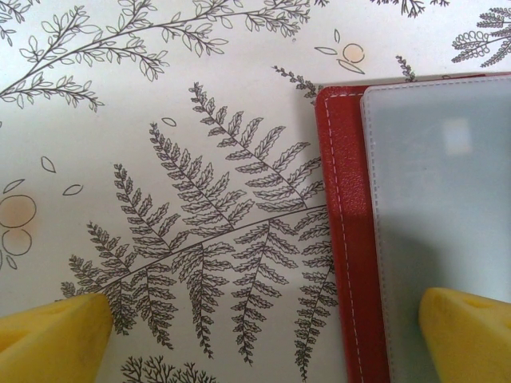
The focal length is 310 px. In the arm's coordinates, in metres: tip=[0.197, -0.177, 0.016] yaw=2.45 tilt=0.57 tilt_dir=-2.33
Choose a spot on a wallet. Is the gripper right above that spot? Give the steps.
Wallet: at (416, 153)
Spot straight below the gripper: (263, 301)
Gap right in the image ≈ 0.048 m
Gap up in the image ≈ 0.046 m
Image right, in the arm's axes = (cos(yaw), sin(yaw)) = (cos(2.45), sin(2.45)) = (-0.770, 0.638)
Image up, in the arm's axes = (-sin(yaw), cos(yaw)) = (-0.638, -0.770)
Move = gap right × image right + gap up × image up = 0.048 × (-0.770, 0.638) + 0.046 × (-0.638, -0.770) = (-0.066, -0.005) m
Goal = tip + move = (0.197, -0.177) + (-0.066, -0.005) = (0.131, -0.182) m
Length of the move = √((-0.066)² + (-0.005)²) = 0.066 m
Lined up (within 0.02 m)? 0.066 ≥ 0.02, so no
